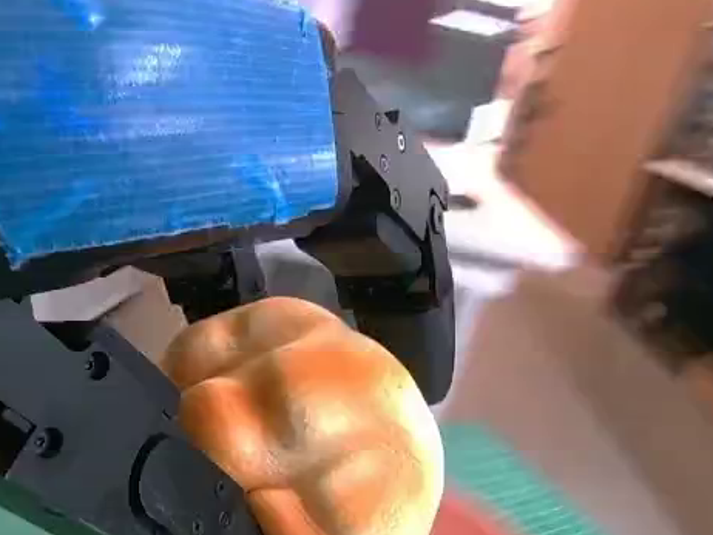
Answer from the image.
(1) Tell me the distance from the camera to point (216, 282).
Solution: 142 millimeters.
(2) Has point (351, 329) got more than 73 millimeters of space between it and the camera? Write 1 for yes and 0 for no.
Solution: 1
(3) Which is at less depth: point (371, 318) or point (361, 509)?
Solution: Point (361, 509).
